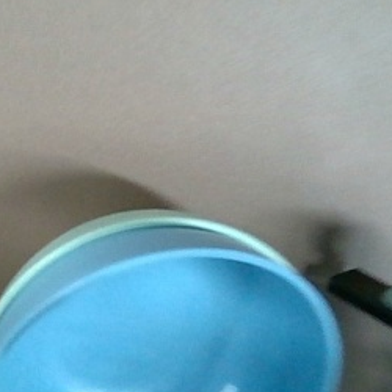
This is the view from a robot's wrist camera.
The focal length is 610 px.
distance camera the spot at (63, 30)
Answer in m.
~0.230 m
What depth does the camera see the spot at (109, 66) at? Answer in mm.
~239 mm
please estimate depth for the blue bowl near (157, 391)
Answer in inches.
~10.6 in
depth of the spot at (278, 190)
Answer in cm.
~27.5 cm
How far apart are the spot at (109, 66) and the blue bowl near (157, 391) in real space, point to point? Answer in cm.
~14.3 cm
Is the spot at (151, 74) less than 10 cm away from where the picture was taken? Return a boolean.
false
